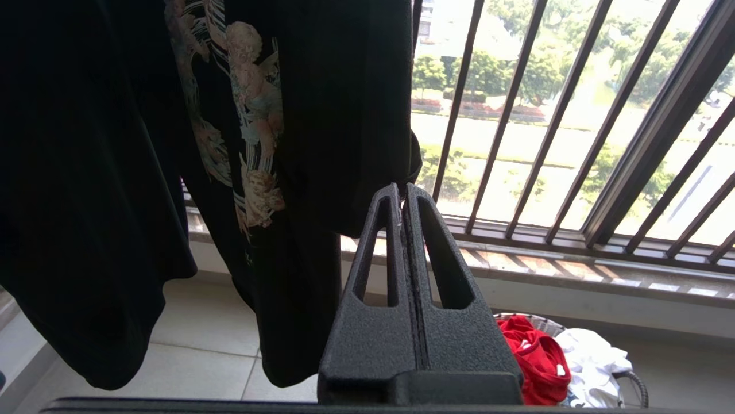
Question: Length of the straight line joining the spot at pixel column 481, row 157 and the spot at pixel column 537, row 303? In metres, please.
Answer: around 0.550 metres

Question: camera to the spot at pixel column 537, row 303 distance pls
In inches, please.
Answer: around 48.2 inches

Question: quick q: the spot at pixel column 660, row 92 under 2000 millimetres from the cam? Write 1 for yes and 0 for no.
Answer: 1

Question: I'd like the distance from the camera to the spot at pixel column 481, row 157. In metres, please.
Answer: around 1.035 metres

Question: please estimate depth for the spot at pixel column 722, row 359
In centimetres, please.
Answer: around 124.0 centimetres

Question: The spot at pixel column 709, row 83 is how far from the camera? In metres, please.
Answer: around 0.834 metres

